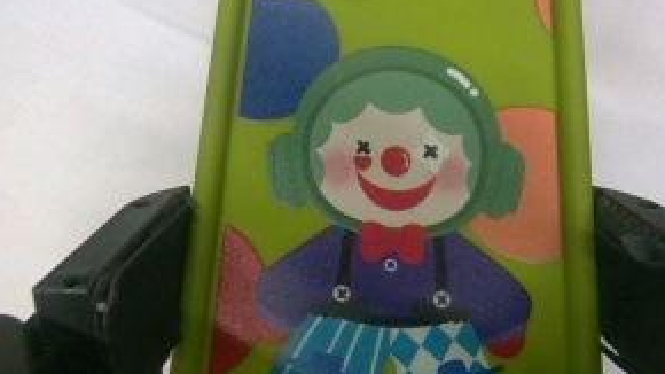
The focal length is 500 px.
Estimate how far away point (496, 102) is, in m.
0.087
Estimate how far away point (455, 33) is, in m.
0.091
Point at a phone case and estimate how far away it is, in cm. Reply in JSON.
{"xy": [390, 345], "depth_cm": 7.9}
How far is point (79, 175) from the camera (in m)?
0.200
